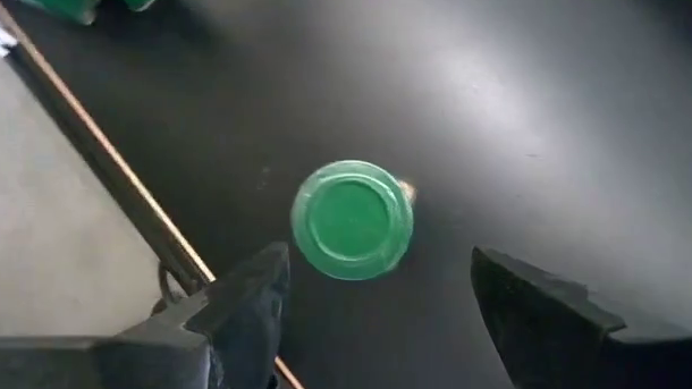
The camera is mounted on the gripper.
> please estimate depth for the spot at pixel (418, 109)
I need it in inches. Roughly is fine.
About 9 in.
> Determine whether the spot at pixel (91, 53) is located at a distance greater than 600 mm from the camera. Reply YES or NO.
NO.
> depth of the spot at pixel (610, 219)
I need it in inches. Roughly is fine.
About 8 in.
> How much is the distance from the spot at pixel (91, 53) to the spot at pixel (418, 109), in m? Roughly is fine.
About 0.25 m.
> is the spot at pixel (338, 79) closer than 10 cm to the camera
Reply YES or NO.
NO.
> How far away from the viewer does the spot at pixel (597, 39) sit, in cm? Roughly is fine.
About 21 cm.
